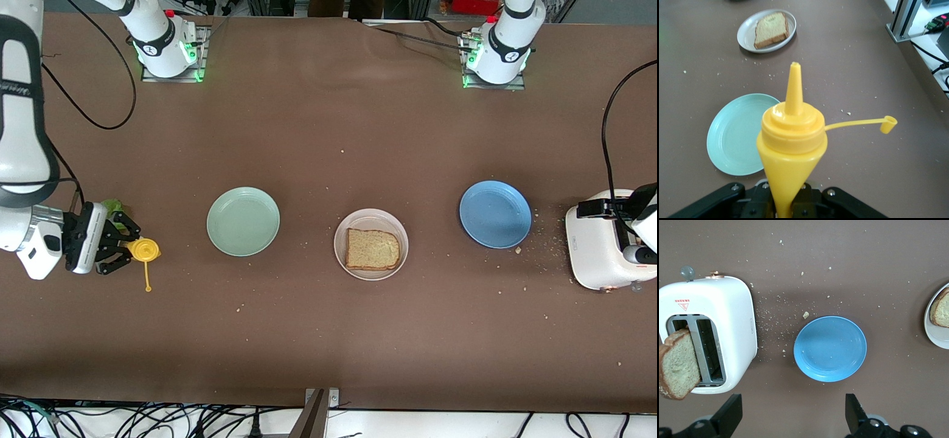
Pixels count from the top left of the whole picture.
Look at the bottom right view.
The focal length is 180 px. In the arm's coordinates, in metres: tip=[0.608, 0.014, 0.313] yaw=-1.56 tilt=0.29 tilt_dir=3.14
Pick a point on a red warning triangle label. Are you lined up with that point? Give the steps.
Red warning triangle label: pixel (682, 305)
Where the gripper would land: (801, 310)
Offset right in the picture: about -0.193 m
Offset up in the picture: about 0.054 m
Picture right, in the arm's axes = (cos(yaw), sin(yaw)) = (cos(-1.56), sin(-1.56)) = (0.011, -1.000)
Picture up, in the arm's axes = (-sin(yaw), cos(yaw)) = (1.000, 0.011)
Move = offset right * picture right + offset up * picture up = -0.193 * (0.011, -1.000) + 0.054 * (1.000, 0.011) = (0.052, 0.194) m
Target = tip + move = (0.608, 0.014) + (0.052, 0.194) = (0.660, 0.208) m
Distance to move = sqrt(0.052^2 + 0.194^2) = 0.201 m
Lined up (within 0.02 m)? 0.201 >= 0.02, so no
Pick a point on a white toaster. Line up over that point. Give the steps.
White toaster: pixel (708, 340)
Where the gripper would land: (801, 310)
Offset right in the picture: about -0.175 m
Offset up in the picture: about -0.018 m
Picture right, in the arm's axes = (cos(yaw), sin(yaw)) = (cos(-1.56), sin(-1.56)) = (0.011, -1.000)
Picture up, in the arm's axes = (-sin(yaw), cos(yaw)) = (1.000, 0.011)
Move = offset right * picture right + offset up * picture up = -0.175 * (0.011, -1.000) + (-0.018) * (1.000, 0.011) = (-0.020, 0.175) m
Target = tip + move = (0.608, 0.014) + (-0.020, 0.175) = (0.588, 0.189) m
Distance to move = sqrt((-0.020)^2 + 0.175^2) = 0.176 m
Lined up before the move (within 0.02 m)? 0.176 >= 0.02, so no
